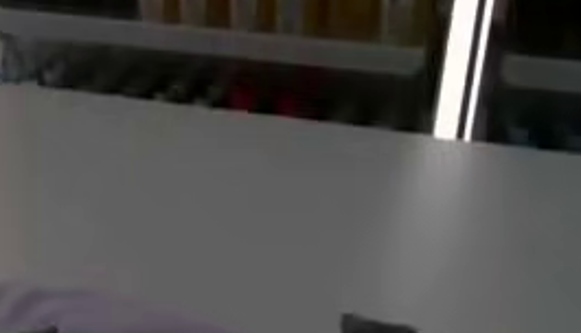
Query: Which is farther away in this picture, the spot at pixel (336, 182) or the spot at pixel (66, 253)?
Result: the spot at pixel (336, 182)
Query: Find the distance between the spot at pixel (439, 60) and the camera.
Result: 36.2 in
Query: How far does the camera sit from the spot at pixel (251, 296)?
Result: 13.4 in
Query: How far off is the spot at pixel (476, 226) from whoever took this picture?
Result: 16.4 in
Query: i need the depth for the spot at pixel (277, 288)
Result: 13.7 in
